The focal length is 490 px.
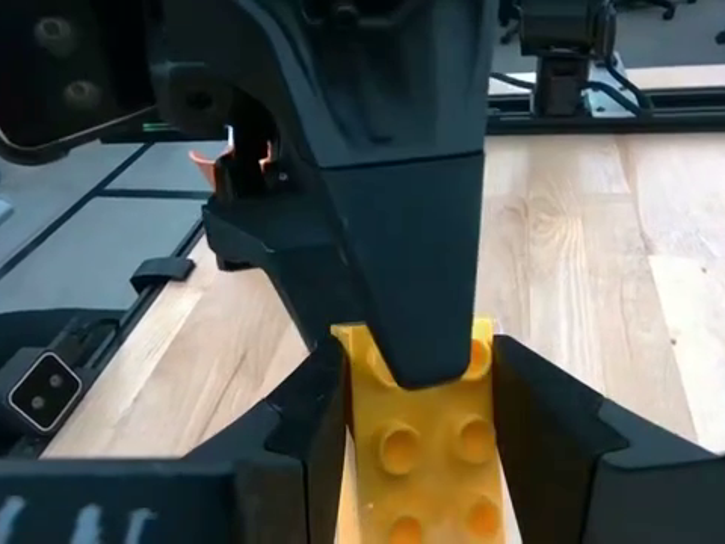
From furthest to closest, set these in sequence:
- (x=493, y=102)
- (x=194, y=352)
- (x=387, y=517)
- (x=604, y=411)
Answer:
(x=493, y=102) > (x=194, y=352) > (x=387, y=517) > (x=604, y=411)

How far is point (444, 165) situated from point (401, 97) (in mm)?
13

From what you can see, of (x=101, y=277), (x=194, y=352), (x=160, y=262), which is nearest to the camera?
(x=194, y=352)

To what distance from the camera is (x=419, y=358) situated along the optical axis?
0.08 metres

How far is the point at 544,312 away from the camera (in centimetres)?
36.9

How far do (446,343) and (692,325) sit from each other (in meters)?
0.33

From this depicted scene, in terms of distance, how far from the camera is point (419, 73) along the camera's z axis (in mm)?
82

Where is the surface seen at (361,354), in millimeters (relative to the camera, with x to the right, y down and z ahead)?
(0, 16, 98)

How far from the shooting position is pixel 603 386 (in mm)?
316

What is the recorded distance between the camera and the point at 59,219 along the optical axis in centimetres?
241.3

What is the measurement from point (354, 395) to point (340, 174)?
44mm

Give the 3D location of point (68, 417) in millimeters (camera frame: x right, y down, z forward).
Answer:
(-221, 110, 365)

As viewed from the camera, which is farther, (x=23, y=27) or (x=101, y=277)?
(x=101, y=277)

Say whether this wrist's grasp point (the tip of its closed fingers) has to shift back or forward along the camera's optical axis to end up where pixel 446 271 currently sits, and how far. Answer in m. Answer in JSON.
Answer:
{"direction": "back", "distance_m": 0.025}

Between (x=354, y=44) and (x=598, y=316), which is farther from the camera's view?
(x=598, y=316)

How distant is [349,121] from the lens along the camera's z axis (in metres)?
0.08

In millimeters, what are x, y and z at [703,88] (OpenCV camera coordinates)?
(383, -206, 546)

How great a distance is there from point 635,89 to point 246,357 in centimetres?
50.3

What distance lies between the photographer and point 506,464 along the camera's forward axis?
87 mm

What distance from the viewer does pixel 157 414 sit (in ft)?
1.16

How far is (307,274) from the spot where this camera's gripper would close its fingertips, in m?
0.04

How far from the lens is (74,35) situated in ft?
0.38

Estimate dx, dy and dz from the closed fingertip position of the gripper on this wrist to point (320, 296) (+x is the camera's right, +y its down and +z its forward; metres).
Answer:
(-0.022, -0.012, 0.024)

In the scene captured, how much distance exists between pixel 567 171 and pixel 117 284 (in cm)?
188.3

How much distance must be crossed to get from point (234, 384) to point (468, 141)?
32.3 centimetres

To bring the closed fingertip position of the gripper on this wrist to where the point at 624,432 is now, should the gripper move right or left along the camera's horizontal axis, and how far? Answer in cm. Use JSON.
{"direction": "right", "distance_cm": 2.3}
